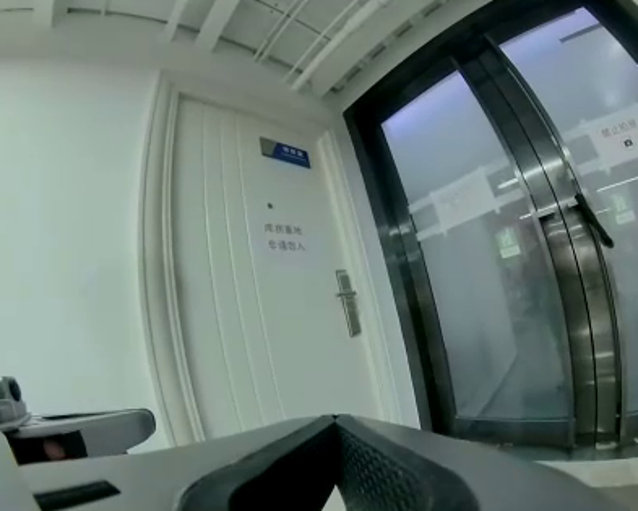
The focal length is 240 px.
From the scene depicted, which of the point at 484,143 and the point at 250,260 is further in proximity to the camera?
the point at 484,143

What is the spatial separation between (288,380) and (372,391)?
1.595 ft

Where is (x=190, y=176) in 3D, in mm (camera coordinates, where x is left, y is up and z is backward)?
(481, 309, -877)

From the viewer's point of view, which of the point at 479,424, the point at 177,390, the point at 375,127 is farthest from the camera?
the point at 375,127

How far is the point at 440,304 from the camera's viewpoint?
1245 mm

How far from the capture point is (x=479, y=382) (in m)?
1.02

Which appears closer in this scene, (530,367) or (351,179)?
(530,367)

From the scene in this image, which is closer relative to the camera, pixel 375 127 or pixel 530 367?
pixel 530 367

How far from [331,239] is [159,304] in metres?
0.82

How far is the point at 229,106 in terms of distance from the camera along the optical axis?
1.09 metres

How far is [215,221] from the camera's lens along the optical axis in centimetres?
88.4

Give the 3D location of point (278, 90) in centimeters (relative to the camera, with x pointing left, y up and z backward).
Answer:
(24.5, 98.9, -136.0)

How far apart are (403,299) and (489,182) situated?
0.77m

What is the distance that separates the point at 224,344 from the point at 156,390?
0.26 meters

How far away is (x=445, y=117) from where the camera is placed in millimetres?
1237

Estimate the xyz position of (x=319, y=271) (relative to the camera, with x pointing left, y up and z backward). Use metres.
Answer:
(0.000, -0.073, -1.114)

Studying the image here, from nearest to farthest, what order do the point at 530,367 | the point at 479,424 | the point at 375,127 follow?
1. the point at 530,367
2. the point at 479,424
3. the point at 375,127

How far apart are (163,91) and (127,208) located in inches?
22.10

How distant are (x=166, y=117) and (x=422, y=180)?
130.0cm

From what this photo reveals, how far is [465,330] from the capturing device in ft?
3.69

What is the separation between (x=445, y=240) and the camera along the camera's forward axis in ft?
4.08

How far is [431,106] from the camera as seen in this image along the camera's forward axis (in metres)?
1.31

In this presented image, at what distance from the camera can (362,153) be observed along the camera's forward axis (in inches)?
61.77
